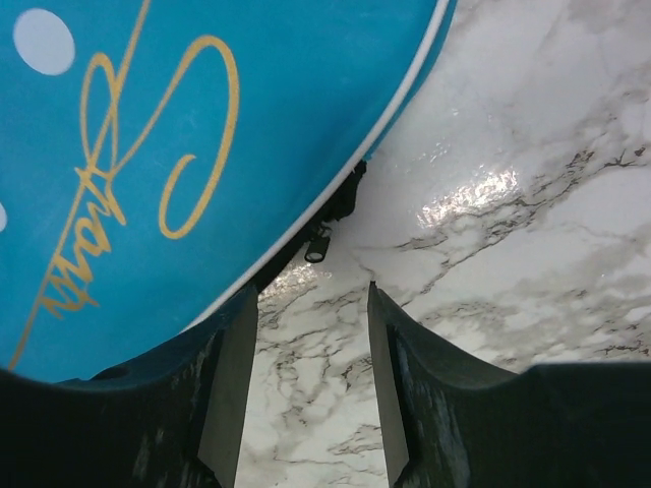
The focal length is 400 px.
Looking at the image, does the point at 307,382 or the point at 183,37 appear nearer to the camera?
the point at 183,37

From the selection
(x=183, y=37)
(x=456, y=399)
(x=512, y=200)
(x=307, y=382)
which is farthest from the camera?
(x=307, y=382)

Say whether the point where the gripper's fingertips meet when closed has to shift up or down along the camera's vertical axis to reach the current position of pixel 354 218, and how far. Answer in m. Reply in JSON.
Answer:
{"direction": "up", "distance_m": 0.031}

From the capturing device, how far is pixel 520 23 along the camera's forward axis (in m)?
0.140

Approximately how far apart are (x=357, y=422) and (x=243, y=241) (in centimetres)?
11.5

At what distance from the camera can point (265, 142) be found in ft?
0.483

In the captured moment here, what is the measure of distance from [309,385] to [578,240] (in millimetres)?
139

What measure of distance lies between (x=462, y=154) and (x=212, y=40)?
0.101m

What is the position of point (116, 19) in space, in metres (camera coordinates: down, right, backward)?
(-0.079, -0.074, -0.137)

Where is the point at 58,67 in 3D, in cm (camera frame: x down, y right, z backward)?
(-6.5, -9.8, -14.3)

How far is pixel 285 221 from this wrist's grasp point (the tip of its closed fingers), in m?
0.033

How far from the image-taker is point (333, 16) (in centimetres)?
13.3

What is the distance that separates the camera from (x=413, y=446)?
73 millimetres

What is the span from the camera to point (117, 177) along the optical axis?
6.09 inches

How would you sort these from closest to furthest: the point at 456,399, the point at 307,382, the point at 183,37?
the point at 456,399 < the point at 183,37 < the point at 307,382

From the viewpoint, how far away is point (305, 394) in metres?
0.203

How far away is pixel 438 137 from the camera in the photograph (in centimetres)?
15.5

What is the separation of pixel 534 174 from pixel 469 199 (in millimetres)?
27

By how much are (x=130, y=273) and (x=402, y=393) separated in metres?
0.131

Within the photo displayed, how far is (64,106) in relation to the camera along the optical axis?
14.7cm

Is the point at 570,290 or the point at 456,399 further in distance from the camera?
the point at 570,290

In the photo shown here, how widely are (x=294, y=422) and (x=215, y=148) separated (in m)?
0.145

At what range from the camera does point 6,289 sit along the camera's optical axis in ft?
0.565

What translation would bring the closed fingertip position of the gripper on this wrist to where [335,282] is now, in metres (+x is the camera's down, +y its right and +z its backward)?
(-0.003, 0.009, -0.031)

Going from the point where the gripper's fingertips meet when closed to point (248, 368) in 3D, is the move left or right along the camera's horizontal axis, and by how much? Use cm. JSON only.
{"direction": "left", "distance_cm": 2.0}

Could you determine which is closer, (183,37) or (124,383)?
(124,383)

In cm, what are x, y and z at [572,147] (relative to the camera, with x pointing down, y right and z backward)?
(-3.8, 9.4, -15.2)
